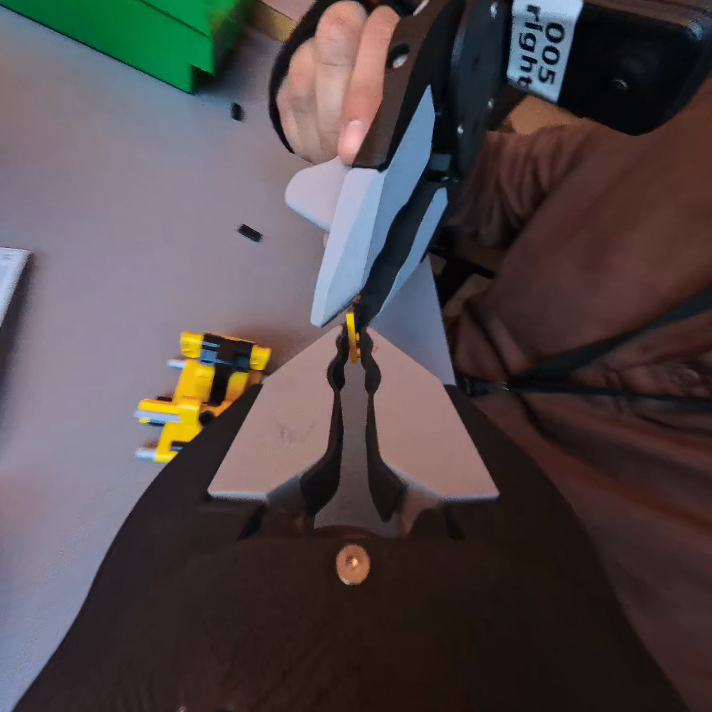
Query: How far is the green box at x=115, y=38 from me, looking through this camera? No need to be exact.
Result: The green box at x=115, y=38 is at a depth of 24 cm.
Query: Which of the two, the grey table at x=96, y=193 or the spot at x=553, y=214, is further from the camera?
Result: In terms of distance to the camera, between the grey table at x=96, y=193 and the spot at x=553, y=214 the larger belongs to the spot at x=553, y=214.
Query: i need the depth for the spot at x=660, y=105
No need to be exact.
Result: From where the picture was taken, the spot at x=660, y=105 is about 12 cm away.
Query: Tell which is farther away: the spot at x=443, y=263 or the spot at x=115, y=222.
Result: Seen from the camera, of the spot at x=443, y=263 and the spot at x=115, y=222 the further one is the spot at x=443, y=263.
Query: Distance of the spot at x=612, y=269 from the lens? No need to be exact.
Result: In this image, the depth of the spot at x=612, y=269 is roughly 23 cm.
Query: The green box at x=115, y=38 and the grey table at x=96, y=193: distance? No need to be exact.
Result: From the green box at x=115, y=38 to the grey table at x=96, y=193 it is 16 cm.
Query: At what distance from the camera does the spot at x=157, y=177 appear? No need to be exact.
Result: The photo places the spot at x=157, y=177 at a depth of 22 cm.
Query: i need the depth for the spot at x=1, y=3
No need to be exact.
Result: In this image, the depth of the spot at x=1, y=3 is roughly 23 cm.
